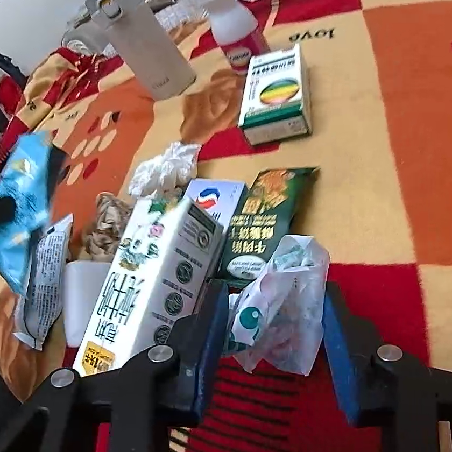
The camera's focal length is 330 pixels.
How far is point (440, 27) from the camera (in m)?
0.268
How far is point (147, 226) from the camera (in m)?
0.172
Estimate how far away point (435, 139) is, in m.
0.197
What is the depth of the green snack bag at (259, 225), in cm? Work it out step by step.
True size: about 7.7 cm
Edge pixels: (233, 281), (287, 168)
Apparent size = sqrt((287 - 233)^2 + (281 - 168)^2) = 125 px
Depth = focal length * true size / apparent size = 330 * 7.7 / 125 = 20.3 cm
